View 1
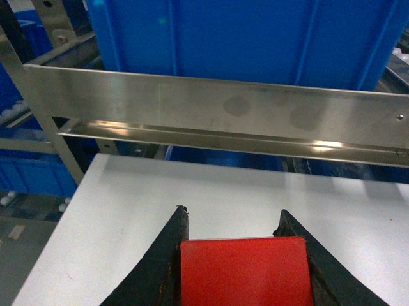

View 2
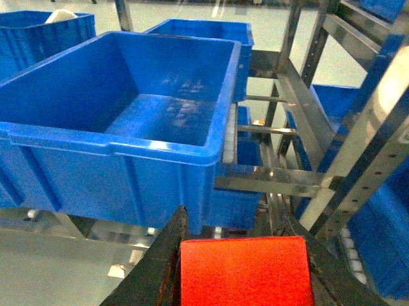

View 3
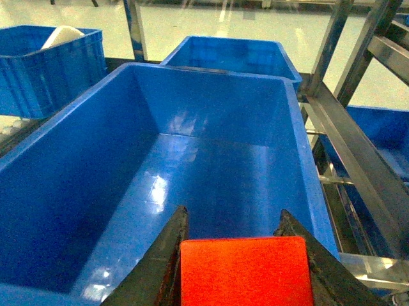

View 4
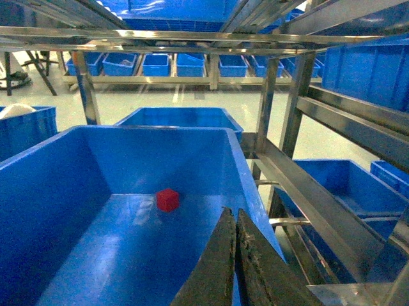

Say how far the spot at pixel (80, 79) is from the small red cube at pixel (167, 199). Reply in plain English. Roughly 60.2 cm.
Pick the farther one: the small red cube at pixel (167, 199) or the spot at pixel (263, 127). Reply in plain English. That's the spot at pixel (263, 127).
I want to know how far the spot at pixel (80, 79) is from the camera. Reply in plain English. That's 87.2 cm.
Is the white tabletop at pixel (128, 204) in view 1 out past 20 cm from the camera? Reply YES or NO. YES.
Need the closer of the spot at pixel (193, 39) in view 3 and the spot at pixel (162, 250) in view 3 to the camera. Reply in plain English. The nearer one is the spot at pixel (162, 250) in view 3.
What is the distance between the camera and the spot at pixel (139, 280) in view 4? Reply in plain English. 38.9 cm or so.
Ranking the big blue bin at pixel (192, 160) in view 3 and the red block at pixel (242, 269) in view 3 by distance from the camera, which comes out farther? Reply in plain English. The big blue bin is more distant.
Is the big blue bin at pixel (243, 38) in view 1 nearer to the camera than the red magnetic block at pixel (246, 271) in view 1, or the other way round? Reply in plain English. The red magnetic block, I think.
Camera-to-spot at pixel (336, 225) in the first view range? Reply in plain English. About 37.2 cm from the camera.
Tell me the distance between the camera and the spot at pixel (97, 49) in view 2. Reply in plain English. Depth: 60.9 cm.
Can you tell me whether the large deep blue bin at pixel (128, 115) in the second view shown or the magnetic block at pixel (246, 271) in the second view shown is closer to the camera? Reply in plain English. The magnetic block, it seems.
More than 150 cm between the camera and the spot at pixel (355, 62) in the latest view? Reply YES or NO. NO.
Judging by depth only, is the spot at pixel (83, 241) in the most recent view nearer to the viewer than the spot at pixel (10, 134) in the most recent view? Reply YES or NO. YES.
